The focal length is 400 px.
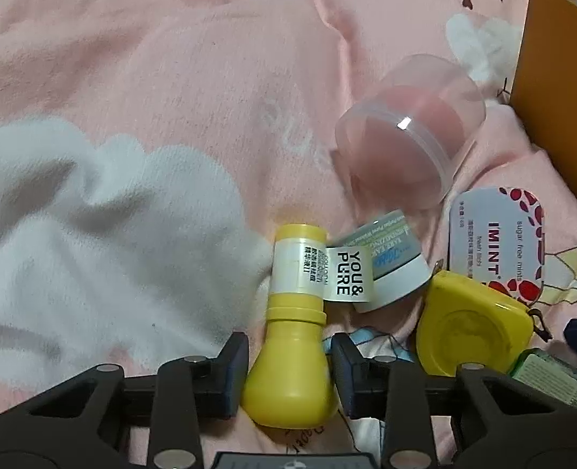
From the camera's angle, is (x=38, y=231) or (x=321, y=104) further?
(x=321, y=104)

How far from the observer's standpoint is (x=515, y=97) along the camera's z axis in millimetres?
270

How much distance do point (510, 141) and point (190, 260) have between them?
0.654 feet

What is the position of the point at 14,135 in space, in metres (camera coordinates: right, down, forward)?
(-0.098, -0.036, 0.117)

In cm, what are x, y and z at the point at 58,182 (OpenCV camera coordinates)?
(-7.8, -1.8, 12.0)

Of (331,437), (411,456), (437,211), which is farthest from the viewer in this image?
(437,211)

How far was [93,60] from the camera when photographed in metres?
0.155

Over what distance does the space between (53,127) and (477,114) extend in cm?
20.4

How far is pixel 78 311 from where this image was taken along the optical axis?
0.353 ft

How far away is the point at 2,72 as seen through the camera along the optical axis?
121mm

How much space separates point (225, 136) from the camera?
16.0cm

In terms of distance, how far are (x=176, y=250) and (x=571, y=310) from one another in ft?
0.594

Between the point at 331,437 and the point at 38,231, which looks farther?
the point at 331,437

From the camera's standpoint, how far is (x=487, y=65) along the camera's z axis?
25.1cm

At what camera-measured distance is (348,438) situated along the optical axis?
0.147 meters

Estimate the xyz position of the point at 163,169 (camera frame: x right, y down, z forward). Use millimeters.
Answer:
(-45, -24, 139)

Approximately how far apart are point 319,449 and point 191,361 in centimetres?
7.1

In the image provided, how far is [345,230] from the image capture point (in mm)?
190

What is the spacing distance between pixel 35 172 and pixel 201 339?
0.276 ft

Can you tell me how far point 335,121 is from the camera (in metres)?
0.213

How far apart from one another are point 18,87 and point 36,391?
116 mm

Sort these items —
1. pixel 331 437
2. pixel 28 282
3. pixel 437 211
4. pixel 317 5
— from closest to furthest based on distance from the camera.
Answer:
pixel 28 282 < pixel 331 437 < pixel 437 211 < pixel 317 5

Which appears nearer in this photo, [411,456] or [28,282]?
[411,456]
